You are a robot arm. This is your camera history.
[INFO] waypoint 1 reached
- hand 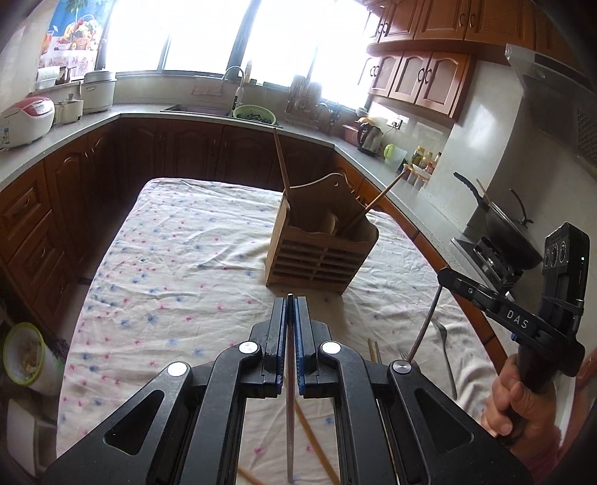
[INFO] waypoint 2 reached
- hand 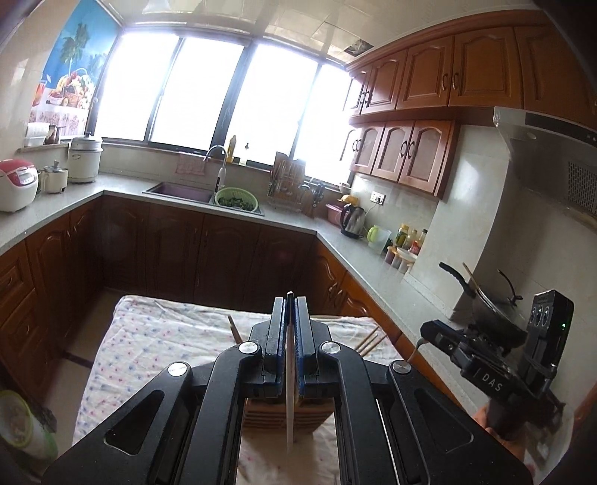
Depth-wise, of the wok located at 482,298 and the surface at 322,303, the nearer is the wok located at 482,298.
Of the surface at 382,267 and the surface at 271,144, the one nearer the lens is the surface at 382,267.
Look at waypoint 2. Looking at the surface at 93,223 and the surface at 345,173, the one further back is the surface at 345,173.
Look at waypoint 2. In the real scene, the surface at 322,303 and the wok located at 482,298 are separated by 33.7 in, point to point.
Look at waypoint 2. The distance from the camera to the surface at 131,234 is 48.1 in.
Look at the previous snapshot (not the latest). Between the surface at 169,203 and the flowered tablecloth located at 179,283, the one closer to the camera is the flowered tablecloth located at 179,283.
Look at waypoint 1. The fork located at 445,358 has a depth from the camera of 12.9 in.
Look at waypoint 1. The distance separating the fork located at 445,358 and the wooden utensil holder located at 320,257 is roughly 12.9 in.
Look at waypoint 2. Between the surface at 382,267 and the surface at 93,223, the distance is 67.8 in.
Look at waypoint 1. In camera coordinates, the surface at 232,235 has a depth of 17.5 in.
